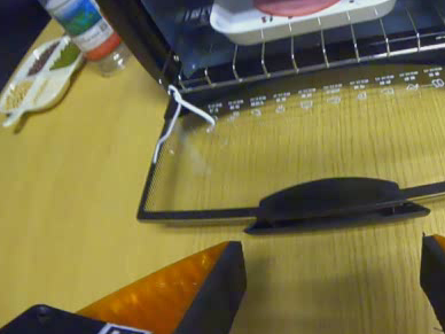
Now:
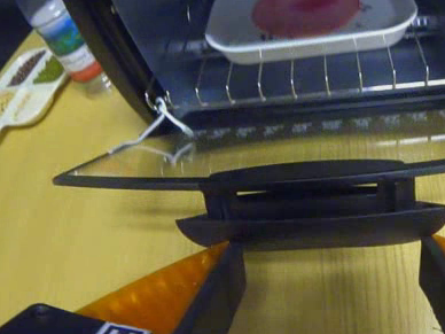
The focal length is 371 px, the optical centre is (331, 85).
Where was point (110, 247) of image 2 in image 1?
[131, 229]
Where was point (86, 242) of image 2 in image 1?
[107, 228]
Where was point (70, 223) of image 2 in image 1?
[91, 211]
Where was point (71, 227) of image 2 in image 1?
[92, 216]
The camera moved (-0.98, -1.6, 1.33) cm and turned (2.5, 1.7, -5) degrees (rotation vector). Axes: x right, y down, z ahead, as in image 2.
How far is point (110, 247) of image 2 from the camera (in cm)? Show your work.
Match in image 1: (131, 229)
Lens distortion: too large to triangulate
Depth ≈ 23.6 cm
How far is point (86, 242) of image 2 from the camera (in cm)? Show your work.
Match in image 1: (107, 228)
Lens distortion: too large to triangulate
Depth ≈ 23.9 cm
